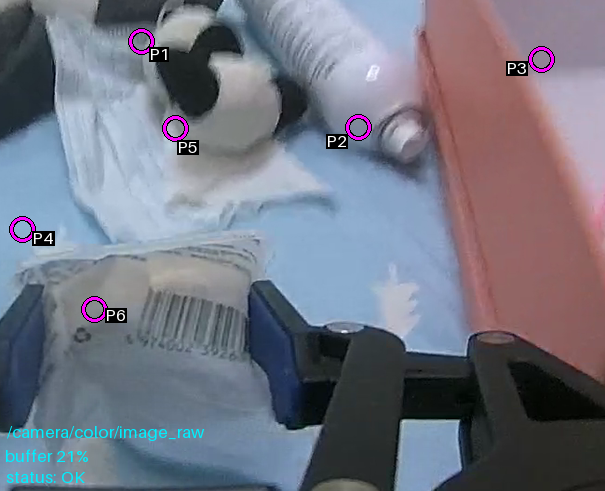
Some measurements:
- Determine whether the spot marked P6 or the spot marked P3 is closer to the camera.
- the spot marked P6
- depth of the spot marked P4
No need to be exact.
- approx. 35 cm
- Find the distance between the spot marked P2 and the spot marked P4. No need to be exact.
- approx. 19 cm
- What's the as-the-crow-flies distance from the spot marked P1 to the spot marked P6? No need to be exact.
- approx. 32 cm
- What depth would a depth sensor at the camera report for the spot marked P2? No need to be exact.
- approx. 37 cm
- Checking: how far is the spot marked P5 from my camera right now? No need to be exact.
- approx. 40 cm
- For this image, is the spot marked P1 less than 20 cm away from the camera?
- no
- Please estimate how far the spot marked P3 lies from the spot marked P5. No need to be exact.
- approx. 25 cm
